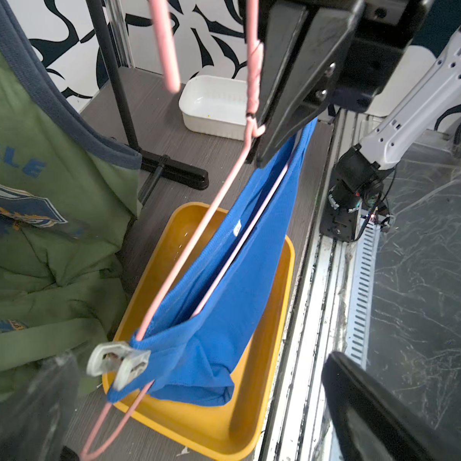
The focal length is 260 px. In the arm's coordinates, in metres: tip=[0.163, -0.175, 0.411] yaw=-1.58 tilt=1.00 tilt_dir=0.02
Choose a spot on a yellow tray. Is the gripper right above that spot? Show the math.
Yellow tray: at (220, 431)
Going straight down, the gripper lands at: (207, 378)
Offset right in the picture ~ 0.018 m
Offset up in the picture ~ -0.067 m
Picture right, in the arm's axes = (cos(yaw), sin(yaw)) = (cos(-1.58), sin(-1.58)) = (-0.009, -1.000)
Picture up, in the arm's axes = (-sin(yaw), cos(yaw)) = (1.000, -0.009)
Move = offset right * picture right + offset up * picture up = 0.018 * (-0.009, -1.000) + (-0.067) * (1.000, -0.009) = (-0.067, -0.017) m
New position = tip + move = (0.163, -0.175) + (-0.067, -0.017) = (0.096, -0.192) m
Length of the move = sqrt((-0.067)**2 + (-0.017)**2) = 0.069 m
Lined up (within 0.02 m)? 0.069 >= 0.02, so no
